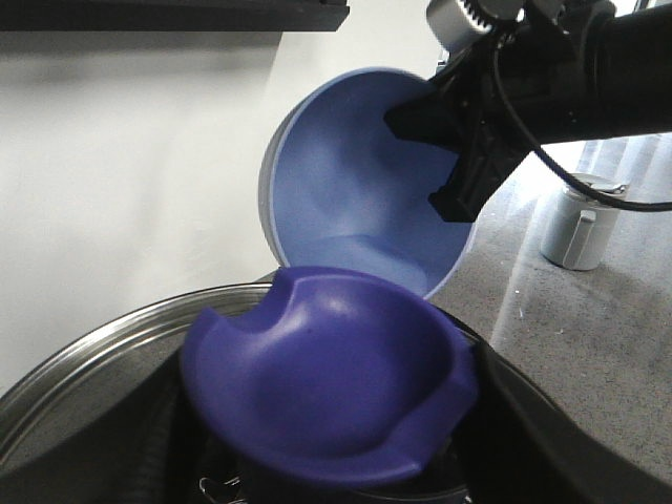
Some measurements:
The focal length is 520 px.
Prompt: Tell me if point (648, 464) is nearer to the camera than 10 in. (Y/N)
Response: N.

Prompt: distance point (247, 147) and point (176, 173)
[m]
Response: 0.088 m or so.

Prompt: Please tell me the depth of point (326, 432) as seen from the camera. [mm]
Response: 101 mm or so.

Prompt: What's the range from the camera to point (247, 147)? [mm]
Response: Maybe 527 mm.

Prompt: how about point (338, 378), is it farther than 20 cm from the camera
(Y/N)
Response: N.

